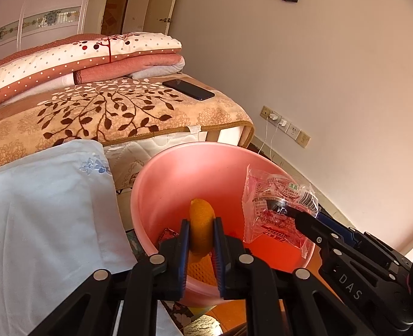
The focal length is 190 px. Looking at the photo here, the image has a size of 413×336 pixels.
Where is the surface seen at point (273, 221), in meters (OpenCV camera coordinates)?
(0.060, 0.048, 0.153)

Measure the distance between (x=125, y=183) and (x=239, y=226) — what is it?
0.974 feet

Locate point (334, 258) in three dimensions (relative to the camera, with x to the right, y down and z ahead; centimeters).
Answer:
(7.7, 5.2, 8.1)

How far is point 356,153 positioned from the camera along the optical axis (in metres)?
0.851

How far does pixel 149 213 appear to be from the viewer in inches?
9.28

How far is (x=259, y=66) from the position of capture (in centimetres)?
123.0

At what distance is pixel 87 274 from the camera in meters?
0.125

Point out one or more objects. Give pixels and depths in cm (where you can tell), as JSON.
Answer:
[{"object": "orange peel", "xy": [202, 227], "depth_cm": 10.9}, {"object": "red wrapper", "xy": [167, 235]}, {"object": "pink bin", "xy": [152, 188], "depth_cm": 23.0}]

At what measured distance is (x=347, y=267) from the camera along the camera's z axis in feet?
0.230

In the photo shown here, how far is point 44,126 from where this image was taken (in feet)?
0.857

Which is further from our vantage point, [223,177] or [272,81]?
[272,81]

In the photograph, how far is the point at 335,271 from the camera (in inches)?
2.97

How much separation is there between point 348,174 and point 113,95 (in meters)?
1.249

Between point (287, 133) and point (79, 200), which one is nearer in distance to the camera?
point (79, 200)

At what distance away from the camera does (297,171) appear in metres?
1.197

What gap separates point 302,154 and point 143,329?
1306mm

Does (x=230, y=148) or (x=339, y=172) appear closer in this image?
(x=230, y=148)

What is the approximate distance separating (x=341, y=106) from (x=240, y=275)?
120.6 centimetres
